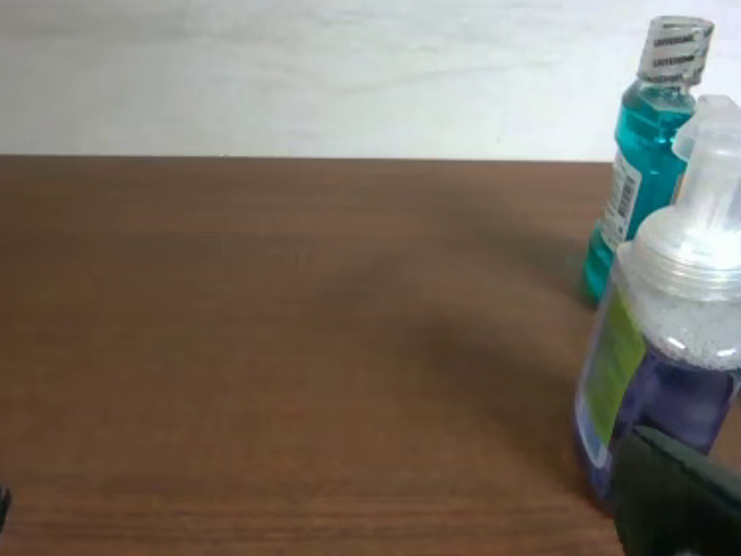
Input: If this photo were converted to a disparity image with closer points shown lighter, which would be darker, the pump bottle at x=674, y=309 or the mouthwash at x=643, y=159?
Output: the mouthwash
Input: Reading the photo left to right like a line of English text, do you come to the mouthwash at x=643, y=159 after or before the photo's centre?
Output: after
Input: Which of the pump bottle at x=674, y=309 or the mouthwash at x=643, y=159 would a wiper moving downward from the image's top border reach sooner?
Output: the mouthwash
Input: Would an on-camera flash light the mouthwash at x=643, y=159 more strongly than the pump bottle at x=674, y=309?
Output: no
